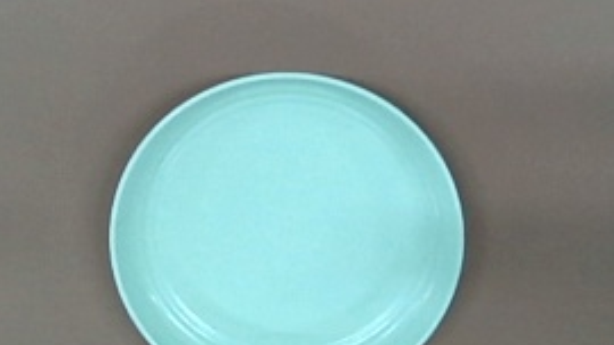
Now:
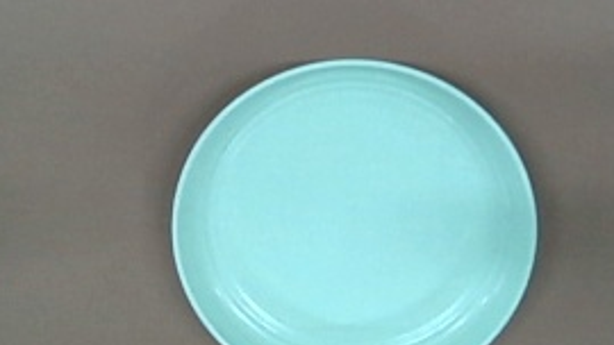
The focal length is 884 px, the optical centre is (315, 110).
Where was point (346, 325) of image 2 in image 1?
[281, 333]
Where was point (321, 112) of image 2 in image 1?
[257, 124]
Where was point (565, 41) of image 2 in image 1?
[490, 58]
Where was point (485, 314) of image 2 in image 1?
[415, 320]
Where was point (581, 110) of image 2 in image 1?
[506, 123]
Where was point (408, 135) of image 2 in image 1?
[341, 146]
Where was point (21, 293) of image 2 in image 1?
out of view
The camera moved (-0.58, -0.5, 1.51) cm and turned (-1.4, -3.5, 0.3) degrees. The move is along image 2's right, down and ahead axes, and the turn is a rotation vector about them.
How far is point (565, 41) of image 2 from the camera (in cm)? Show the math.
Match in image 1: (490, 58)
Lens distortion: small
Corrected for the turn = (490, 58) rotated by (1.4, 3.5, -0.3) degrees = (547, 34)
Parallax in x = 547 - 565 = -18 px
Pixels from centre = 547 - 315 = 232 px
Depth = (focal length · move right - pixels from centre · move ahead) / parallax = (884 · (-0.58) - 232 · 1.51) / (-18) = (-512.72 - 350.32) / (-18) = -863.04 / (-18) = 47.9 cm
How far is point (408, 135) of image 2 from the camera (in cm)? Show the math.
Match in image 1: (341, 146)
Lens distortion: small
Corrected for the turn = (341, 146) rotated by (1.4, 3.5, -0.3) degrees = (395, 124)
Parallax in x = 395 - 408 = -13 px
Pixels from centre = 395 - 315 = 80 px
Depth = (focal length · move right - pixels from centre · move ahead) / parallax = (884 · (-0.58) - 80 · 1.51) / (-13) = (-512.72 - 120.8) / (-13) = -633.52 / (-13) = 48.7 cm
